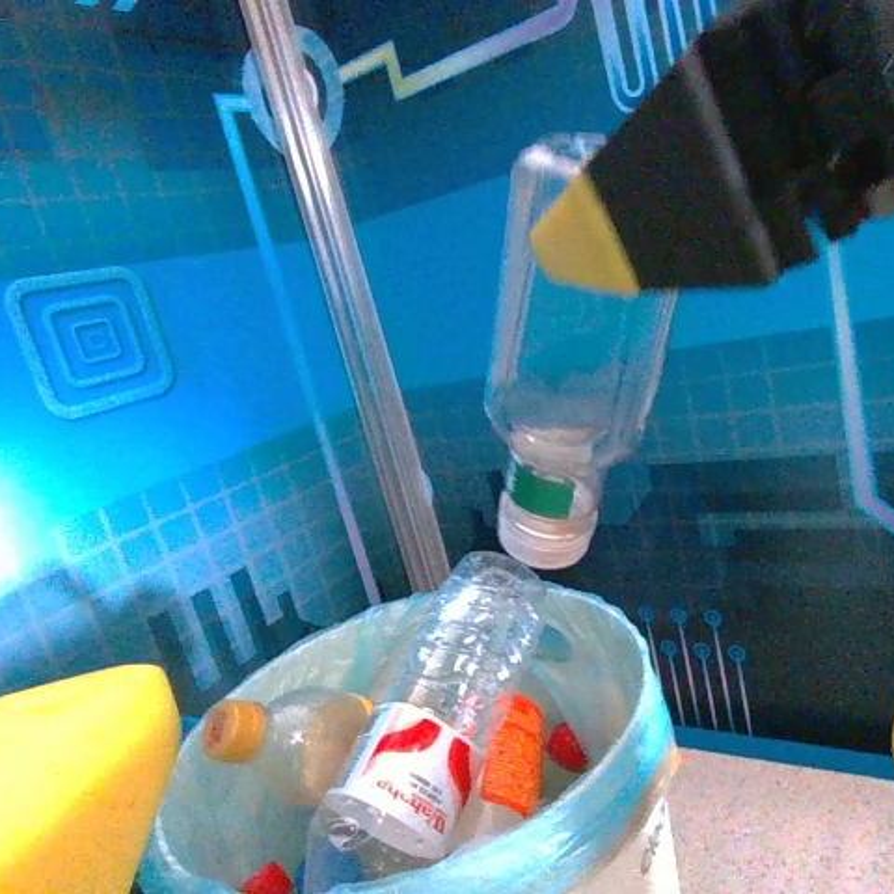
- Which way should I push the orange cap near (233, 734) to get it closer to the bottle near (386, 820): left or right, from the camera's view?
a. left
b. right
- b
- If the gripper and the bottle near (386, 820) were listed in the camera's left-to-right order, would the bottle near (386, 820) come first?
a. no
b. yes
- b
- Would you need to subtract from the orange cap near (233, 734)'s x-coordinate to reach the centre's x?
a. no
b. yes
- a
